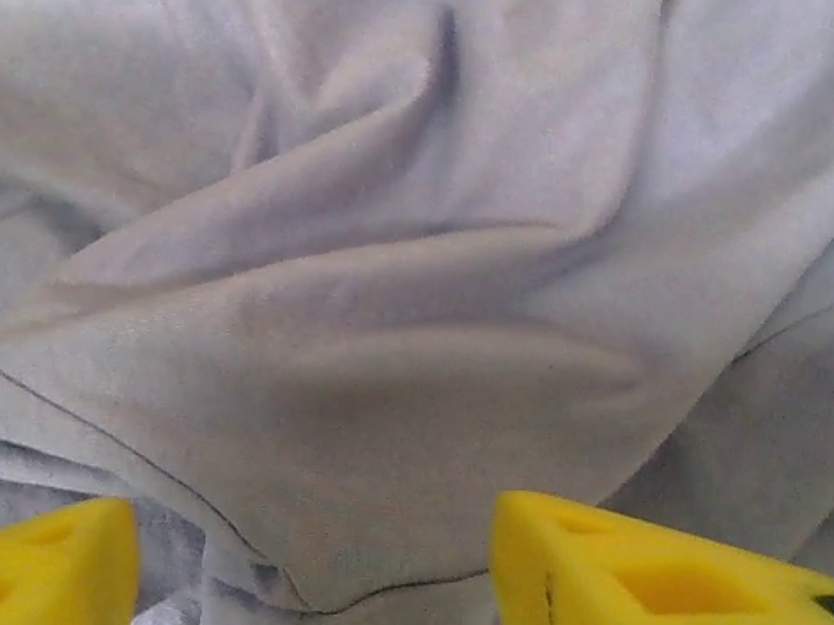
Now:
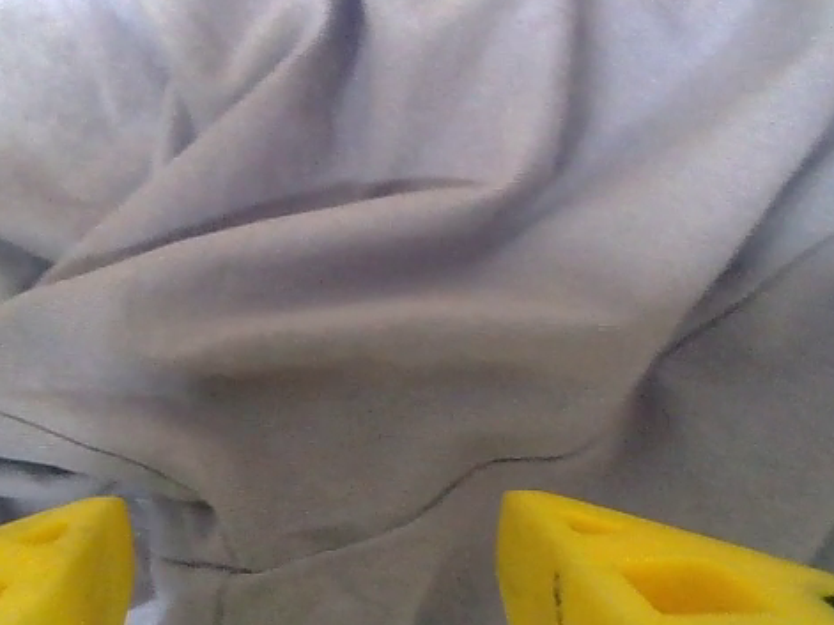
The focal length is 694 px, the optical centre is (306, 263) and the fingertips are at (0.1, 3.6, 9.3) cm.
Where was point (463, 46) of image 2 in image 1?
[553, 108]
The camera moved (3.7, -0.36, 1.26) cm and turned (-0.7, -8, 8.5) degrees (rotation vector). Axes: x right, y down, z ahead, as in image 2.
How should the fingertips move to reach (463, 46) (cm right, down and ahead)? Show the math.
Match in image 1: (553, 108)
Lens distortion: small
Corrected for the turn = (553, 108) rotated by (0.7, 8, -8.5) degrees = (641, 45)
Shift in x = 641 - 463 = 178 px
Pixels from centre = 641 - 306 = 335 px
Depth = (focal length * move right - pixels from centre * move ahead) / shift = (694 * 3.7 - 335 * 1.26) / 178 = (2567.8 - 422.1) / 178 = 2145.7 / 178 = 12.1 cm
Right of the camera = (x - centre x) * depth / focal length = (463 - 306) * 12.1 / 694 = 2.7 cm
Down from the camera = (y - centre y) * depth / focal length = (46 - 263) * 12.1 / 694 = -3.8 cm
Offset = (right, down, depth) - fingertips = (2.7, -3.8, 12.1) - (0.1, 3.6, 9.3) = (2.6, -7.4, 2.8) cm
If I closed now, would that point be between the fingertips? no
